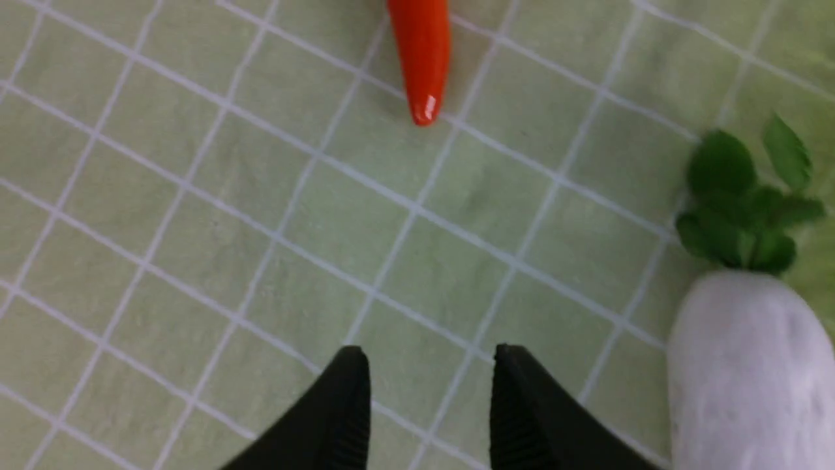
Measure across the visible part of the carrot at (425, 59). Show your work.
Actual size ≈ 2.0 cm
Edges: (400, 64), (449, 55)
Size in the image = √((449 - 400)² + (64 - 55)²) = 50 px
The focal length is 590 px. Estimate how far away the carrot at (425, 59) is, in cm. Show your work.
Distance = focal length × actual size / size in the image = 590 × 2.0 / 50 = 23.6 cm
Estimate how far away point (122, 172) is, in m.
0.263
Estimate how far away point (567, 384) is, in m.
0.243
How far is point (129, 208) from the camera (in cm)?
26.2
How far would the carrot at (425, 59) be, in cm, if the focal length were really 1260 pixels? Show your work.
Distance = focal length × actual size / size in the image = 1260 × 2.0 / 50 = 50.4 cm
